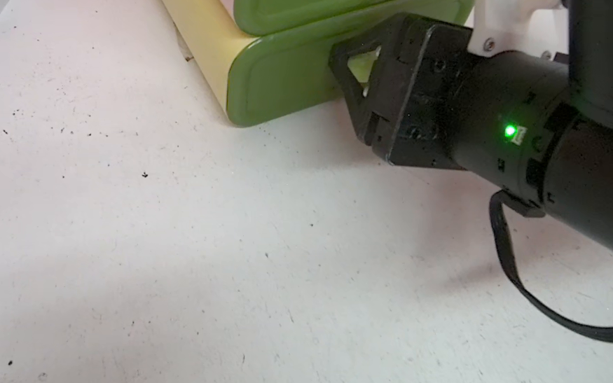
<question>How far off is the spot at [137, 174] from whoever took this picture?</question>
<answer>approximately 11.7 in</answer>
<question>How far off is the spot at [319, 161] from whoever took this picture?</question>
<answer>approximately 13.2 in</answer>
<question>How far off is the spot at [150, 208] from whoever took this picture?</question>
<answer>approximately 11.3 in</answer>
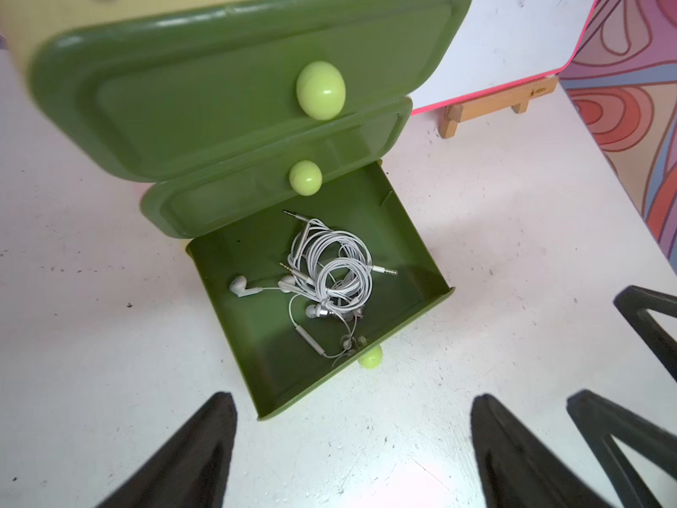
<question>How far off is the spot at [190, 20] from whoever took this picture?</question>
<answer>approximately 3.7 in</answer>
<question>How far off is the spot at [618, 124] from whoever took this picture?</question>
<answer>approximately 18.6 in</answer>
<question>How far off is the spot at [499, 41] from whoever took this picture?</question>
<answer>approximately 12.4 in</answer>
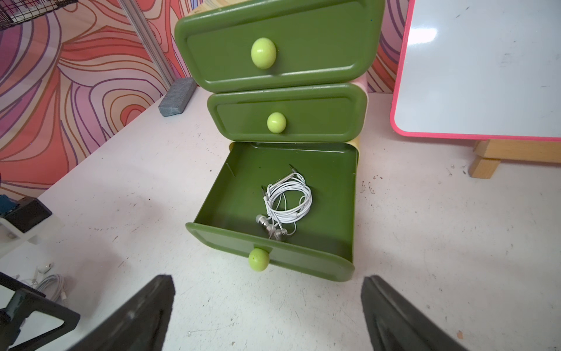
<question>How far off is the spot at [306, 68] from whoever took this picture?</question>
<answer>approximately 8.1 in</answer>
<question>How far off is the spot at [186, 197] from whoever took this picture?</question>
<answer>approximately 14.4 in</answer>
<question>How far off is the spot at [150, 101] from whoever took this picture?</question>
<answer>approximately 28.0 in</answer>
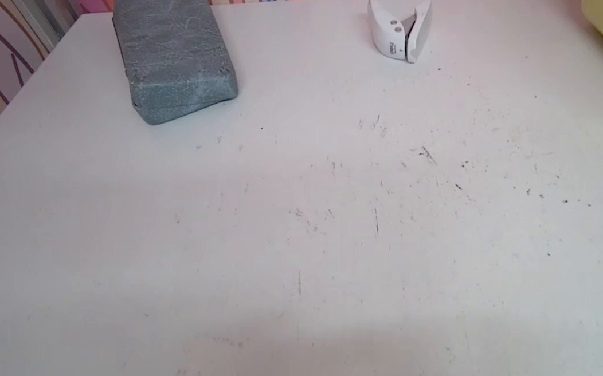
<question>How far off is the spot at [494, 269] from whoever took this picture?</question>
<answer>approximately 6.9 in</answer>
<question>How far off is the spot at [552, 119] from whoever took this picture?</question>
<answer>approximately 9.0 in</answer>
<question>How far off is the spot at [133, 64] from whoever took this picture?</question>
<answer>approximately 11.1 in</answer>
